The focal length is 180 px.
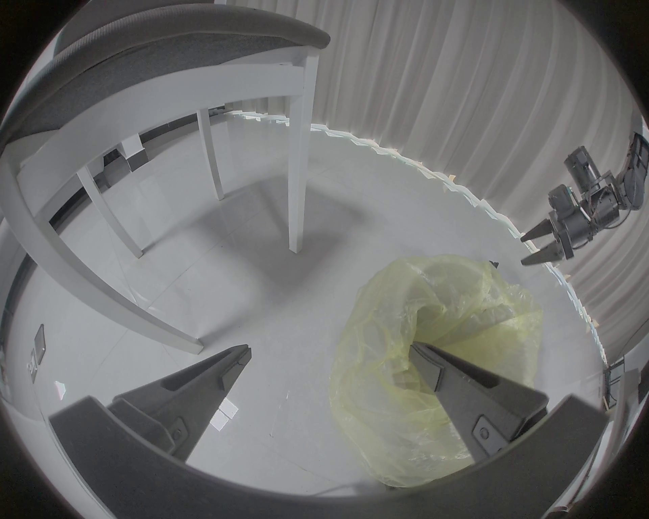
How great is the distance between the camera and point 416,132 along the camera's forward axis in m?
0.882

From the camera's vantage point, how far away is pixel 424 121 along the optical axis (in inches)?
32.07

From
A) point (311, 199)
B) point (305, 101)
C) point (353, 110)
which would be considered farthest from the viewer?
point (353, 110)

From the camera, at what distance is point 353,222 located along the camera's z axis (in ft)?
1.865

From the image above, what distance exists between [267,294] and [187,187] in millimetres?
615

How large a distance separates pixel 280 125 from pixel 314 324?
1.554 m

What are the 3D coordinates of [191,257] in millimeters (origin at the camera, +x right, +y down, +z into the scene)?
(-358, -8, 402)

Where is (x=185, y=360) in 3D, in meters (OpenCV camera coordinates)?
(-0.282, 0.201, 0.265)

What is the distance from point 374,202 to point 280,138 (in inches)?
32.07

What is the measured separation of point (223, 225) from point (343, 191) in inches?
18.23

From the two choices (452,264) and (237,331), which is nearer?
(452,264)

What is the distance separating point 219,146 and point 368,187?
3.018ft

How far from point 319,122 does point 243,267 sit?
1389 millimetres

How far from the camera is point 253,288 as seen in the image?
384 mm

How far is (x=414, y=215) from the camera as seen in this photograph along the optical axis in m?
0.659

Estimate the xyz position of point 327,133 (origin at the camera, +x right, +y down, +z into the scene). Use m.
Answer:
(0.021, -0.981, 1.175)

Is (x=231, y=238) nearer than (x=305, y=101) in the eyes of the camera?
No

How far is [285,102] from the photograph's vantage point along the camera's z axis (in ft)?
3.842

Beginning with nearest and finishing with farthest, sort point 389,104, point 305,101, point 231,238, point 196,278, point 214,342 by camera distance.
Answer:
point 305,101, point 214,342, point 196,278, point 231,238, point 389,104

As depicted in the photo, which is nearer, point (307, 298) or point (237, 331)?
point (237, 331)

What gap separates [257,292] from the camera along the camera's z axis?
382 mm

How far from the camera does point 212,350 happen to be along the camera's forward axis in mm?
292

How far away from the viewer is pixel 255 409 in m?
0.244
